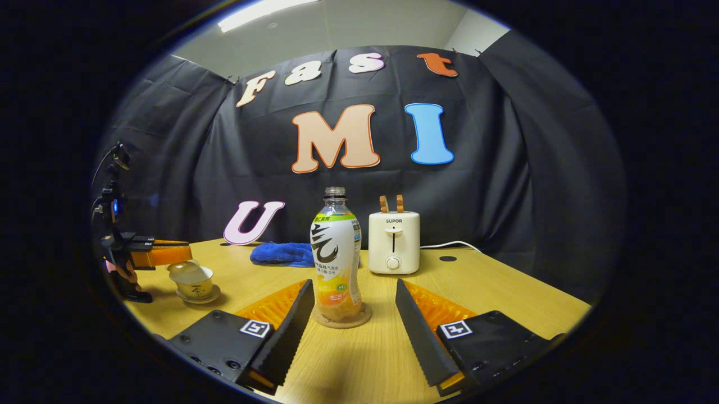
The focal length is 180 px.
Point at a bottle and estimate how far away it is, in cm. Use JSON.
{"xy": [335, 233], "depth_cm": 19.8}
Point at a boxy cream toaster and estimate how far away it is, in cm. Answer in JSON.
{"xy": [393, 242], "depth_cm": 40.7}
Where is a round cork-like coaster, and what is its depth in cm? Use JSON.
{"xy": [355, 321], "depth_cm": 21.3}
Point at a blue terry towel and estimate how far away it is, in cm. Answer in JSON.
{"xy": [290, 254], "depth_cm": 46.5}
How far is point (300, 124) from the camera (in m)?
0.761
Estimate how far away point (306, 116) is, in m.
0.754
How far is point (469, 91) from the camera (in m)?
0.546
